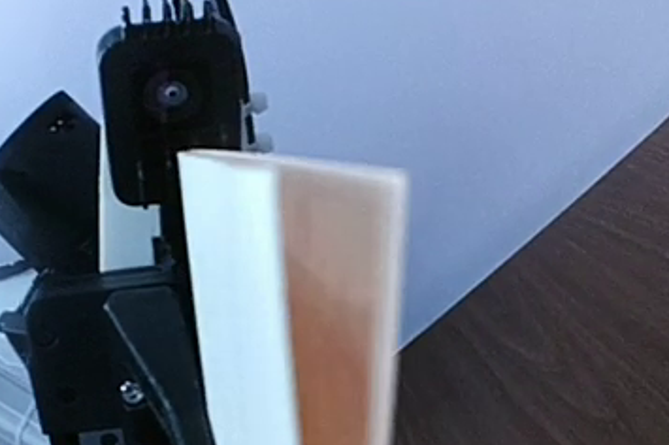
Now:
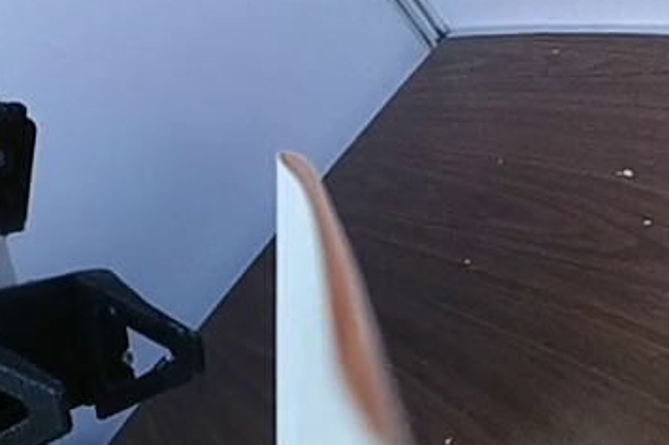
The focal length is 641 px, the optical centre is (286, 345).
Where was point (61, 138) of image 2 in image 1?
[337, 79]
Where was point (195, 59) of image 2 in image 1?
[487, 21]
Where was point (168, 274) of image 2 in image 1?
[427, 243]
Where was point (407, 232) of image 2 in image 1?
out of view
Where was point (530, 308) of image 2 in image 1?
out of view
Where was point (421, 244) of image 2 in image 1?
out of view
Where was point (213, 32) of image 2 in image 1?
out of view
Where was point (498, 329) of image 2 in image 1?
out of view
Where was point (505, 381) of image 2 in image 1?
out of view
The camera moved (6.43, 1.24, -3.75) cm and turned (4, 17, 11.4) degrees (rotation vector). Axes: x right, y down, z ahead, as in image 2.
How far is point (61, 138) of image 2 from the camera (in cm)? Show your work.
Match in image 1: (337, 79)
Lens distortion: too large to triangulate
Estimated depth ≈ 61.8 cm
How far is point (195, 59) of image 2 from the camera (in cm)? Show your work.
Match in image 1: (487, 21)
Lens distortion: too large to triangulate
Estimated depth ≈ 66.1 cm
